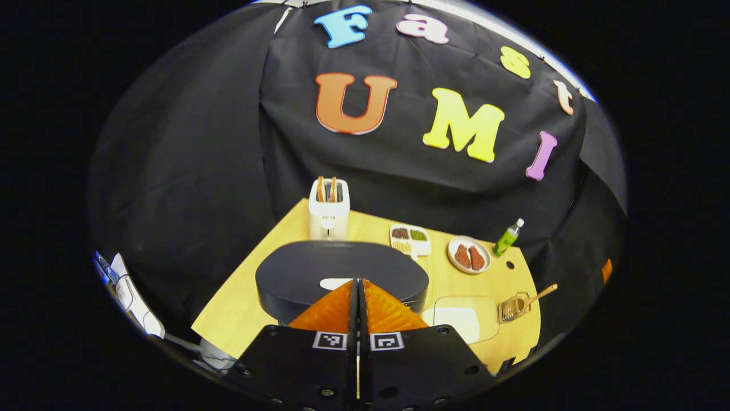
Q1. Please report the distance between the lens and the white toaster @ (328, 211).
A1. about 0.473 metres

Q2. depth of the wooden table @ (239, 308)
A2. about 0.309 metres

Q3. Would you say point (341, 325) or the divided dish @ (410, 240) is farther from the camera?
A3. the divided dish @ (410, 240)

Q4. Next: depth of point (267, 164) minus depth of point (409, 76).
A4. about 0.260 metres

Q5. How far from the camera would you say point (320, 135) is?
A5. about 0.674 metres

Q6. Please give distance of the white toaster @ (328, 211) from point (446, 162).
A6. about 0.523 metres

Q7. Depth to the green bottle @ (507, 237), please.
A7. about 0.524 metres

